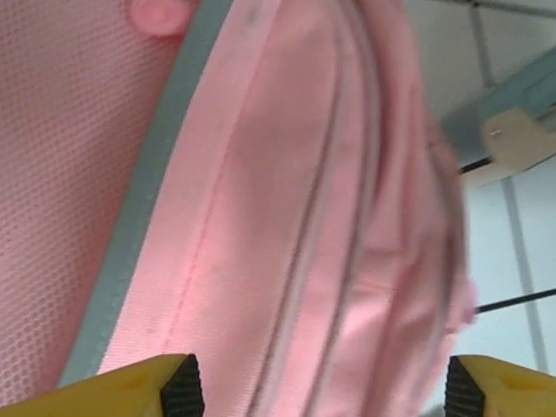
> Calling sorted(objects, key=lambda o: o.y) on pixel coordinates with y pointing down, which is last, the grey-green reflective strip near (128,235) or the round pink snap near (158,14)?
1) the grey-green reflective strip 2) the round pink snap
1
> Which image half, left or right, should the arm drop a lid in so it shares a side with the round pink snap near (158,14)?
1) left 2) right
1
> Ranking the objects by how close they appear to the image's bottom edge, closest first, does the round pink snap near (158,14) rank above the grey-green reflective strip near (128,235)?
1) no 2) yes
1
